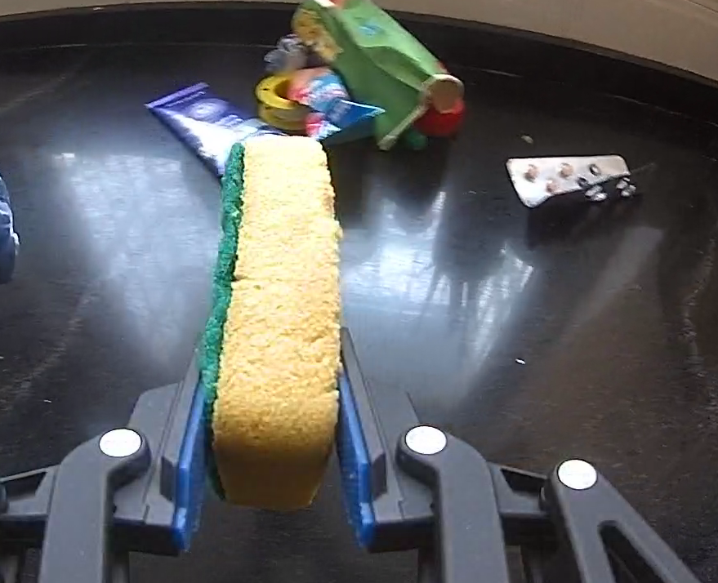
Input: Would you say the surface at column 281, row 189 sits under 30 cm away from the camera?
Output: yes
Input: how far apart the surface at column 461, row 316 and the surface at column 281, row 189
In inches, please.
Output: They're about 6 in apart.
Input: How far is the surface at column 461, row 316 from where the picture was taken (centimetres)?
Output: Approximately 26 cm.
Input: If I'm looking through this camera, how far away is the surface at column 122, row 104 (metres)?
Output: Close to 0.36 m.
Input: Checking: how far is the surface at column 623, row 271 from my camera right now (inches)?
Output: Roughly 11 in.
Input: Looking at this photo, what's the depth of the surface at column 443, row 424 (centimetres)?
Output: It's 22 cm away.
